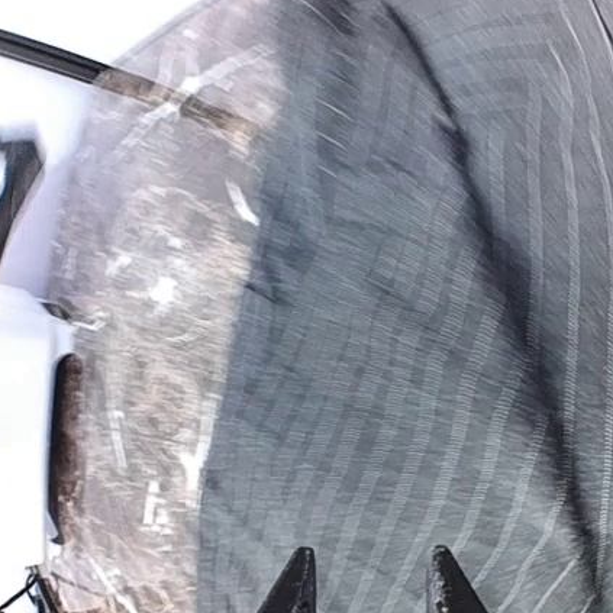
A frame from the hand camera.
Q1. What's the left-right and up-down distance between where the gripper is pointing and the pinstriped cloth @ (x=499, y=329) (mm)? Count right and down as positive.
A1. (39, -19)

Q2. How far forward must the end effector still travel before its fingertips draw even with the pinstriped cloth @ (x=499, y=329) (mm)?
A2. 72

